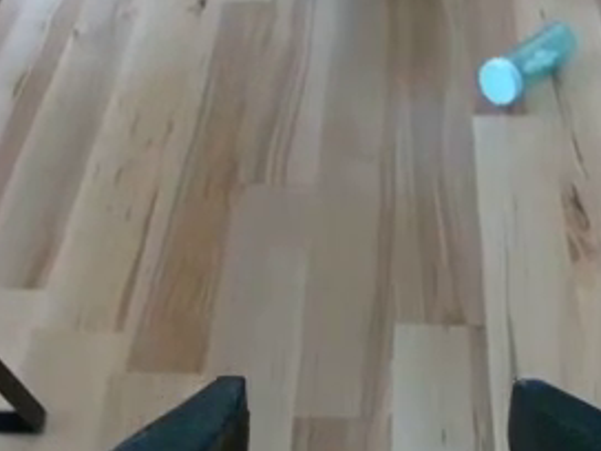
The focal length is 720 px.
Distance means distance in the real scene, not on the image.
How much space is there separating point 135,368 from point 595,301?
218 mm

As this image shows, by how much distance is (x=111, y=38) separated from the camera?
0.488 meters

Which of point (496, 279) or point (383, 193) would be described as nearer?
point (496, 279)

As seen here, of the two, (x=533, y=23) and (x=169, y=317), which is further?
(x=533, y=23)

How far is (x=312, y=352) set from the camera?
0.328m

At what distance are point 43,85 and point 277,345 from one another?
0.812 feet

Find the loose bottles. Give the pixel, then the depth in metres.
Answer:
[526,63], 0.415 metres

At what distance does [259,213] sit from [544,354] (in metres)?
0.161

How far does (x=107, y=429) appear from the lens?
0.312 meters

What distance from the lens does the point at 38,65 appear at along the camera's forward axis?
1.569 ft

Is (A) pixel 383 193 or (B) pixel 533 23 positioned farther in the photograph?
(B) pixel 533 23

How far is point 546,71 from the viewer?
0.428 metres

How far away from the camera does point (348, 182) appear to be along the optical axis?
391 millimetres

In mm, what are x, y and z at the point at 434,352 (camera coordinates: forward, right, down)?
(322, 61, 58)

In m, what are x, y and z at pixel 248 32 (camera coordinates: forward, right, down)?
(0.480, -0.033, -0.125)

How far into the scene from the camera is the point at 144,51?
18.78 inches

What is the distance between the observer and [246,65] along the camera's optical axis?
0.459m

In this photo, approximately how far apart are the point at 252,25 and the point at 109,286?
0.213 m
